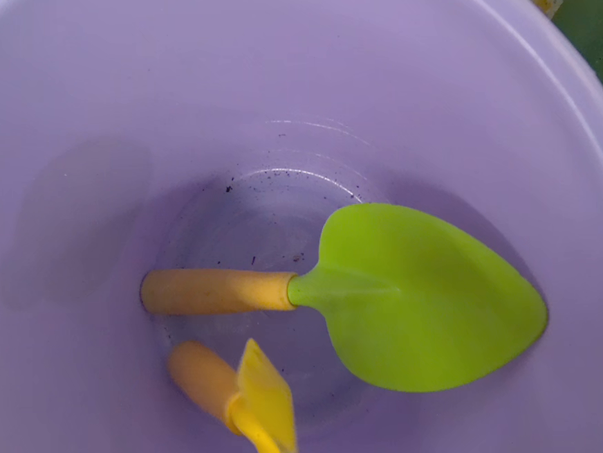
1. Is the point at [45, 158] more than 7 centimeters from where the picture was taken?
yes
2. how far the point at [102, 353] from the point at [391, 0]
No need to be exact.
19 centimeters
3. Tell me how much more distant the point at [102, 353] is than the point at [429, 381]. No need to be exact.
4 centimeters
4. Estimate how far from the lens the point at [391, 0] is. No need to be exact.
13 centimeters
